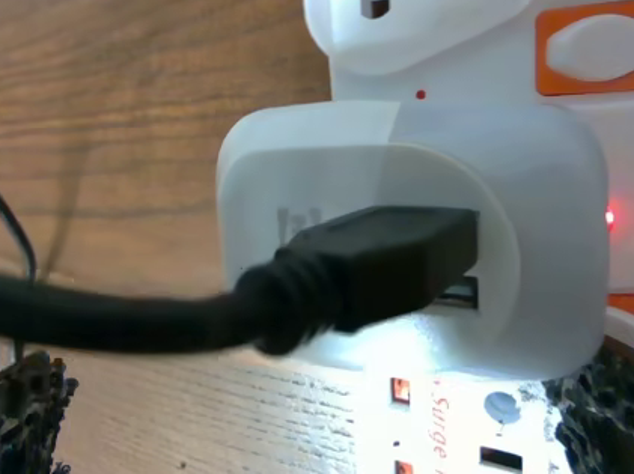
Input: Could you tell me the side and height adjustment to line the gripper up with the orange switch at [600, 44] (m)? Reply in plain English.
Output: 0.055 m to the right and 0.061 m up to line up with the orange switch at [600, 44].
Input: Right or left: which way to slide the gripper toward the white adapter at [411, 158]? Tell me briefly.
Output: Confirmed: right.
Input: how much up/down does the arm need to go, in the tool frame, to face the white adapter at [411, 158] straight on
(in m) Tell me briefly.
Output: You need 0.047 m up.
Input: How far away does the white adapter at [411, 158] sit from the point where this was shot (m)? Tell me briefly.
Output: That's 0.070 m.
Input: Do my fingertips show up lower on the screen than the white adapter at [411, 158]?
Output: Yes.
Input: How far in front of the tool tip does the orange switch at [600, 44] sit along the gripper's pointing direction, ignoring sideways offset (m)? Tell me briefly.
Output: Around 0.018 m to go.
